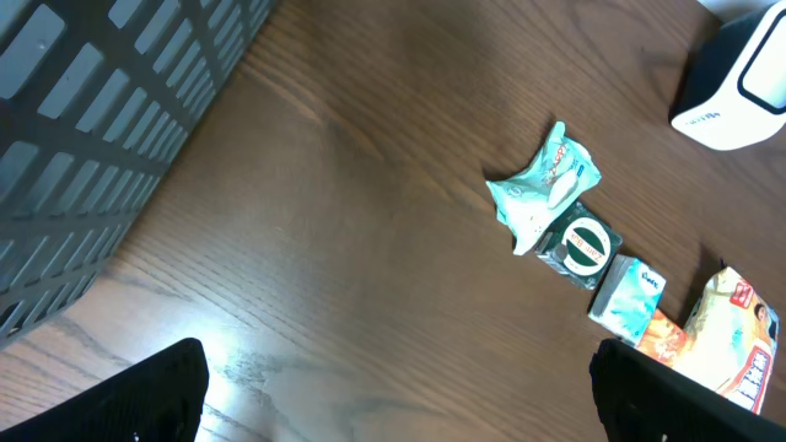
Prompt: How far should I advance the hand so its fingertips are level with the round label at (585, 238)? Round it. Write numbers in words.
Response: twenty-seven centimetres

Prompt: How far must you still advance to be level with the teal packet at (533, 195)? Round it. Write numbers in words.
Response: twenty-six centimetres

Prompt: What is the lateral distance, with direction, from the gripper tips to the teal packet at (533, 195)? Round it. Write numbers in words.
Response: right twelve centimetres

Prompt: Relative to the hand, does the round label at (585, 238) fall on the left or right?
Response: right

